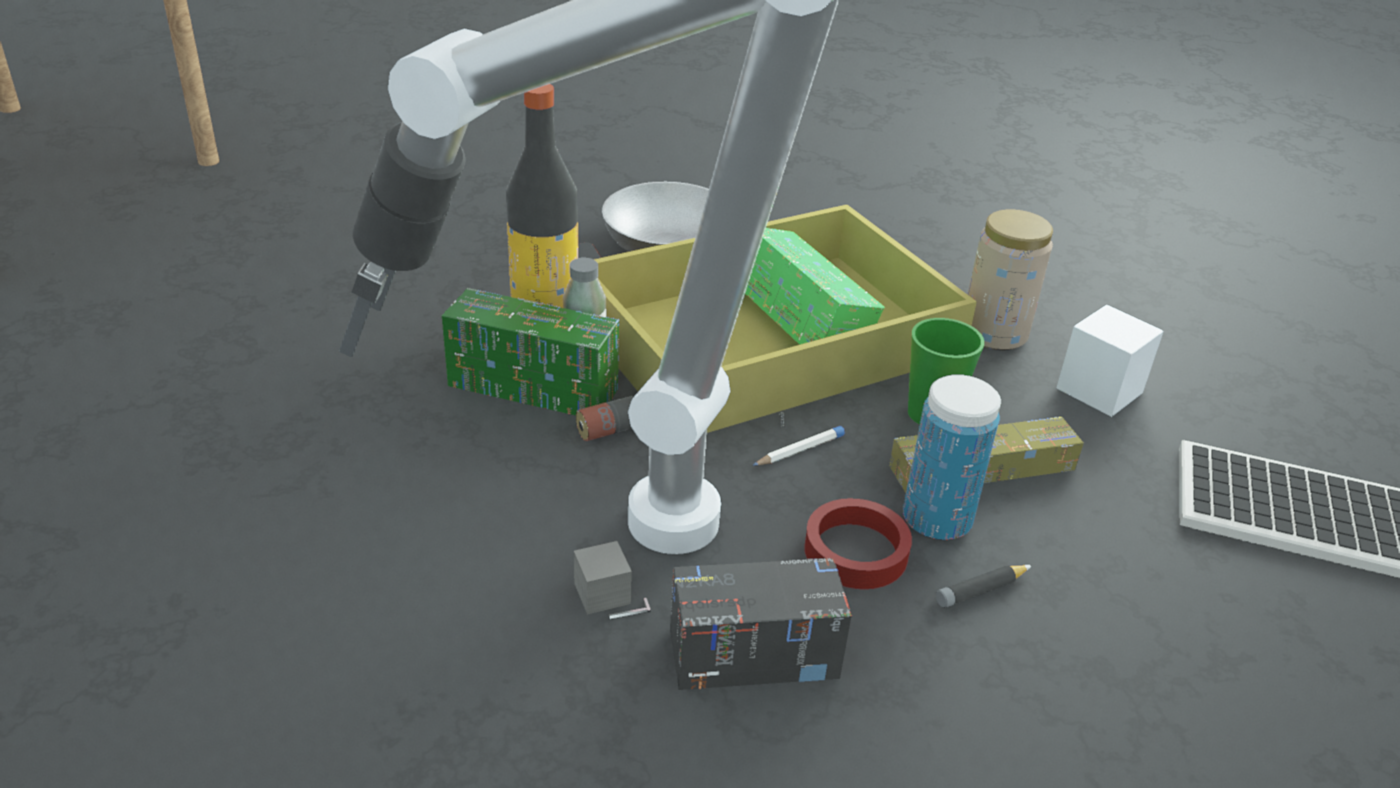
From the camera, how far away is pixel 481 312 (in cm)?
123.2

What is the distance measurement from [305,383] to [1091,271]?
1.003 metres

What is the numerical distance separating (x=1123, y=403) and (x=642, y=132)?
0.889 metres

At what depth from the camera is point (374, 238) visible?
1.020 m

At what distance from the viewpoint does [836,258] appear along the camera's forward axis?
1548 mm

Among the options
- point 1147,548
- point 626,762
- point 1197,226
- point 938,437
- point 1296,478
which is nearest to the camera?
point 626,762

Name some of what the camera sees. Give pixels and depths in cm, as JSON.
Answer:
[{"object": "cup", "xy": [937, 364], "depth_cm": 120.5}, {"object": "box", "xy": [807, 290], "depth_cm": 132.7}]

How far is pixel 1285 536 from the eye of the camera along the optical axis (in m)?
1.129

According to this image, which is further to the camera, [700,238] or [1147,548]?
[1147,548]

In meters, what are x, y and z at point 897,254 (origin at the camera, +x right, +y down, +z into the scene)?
(0.241, -0.170, 1.433)

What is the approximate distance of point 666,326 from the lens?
1393 millimetres

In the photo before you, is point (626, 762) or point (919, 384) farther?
point (919, 384)

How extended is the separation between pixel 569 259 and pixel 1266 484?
0.760 metres

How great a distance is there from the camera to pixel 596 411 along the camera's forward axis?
1202 millimetres

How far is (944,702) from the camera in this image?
3.156 ft

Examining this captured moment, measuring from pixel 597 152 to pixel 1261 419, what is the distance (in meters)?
0.995

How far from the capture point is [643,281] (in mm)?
1411

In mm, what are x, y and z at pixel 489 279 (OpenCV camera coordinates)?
(-262, -143, 1465)
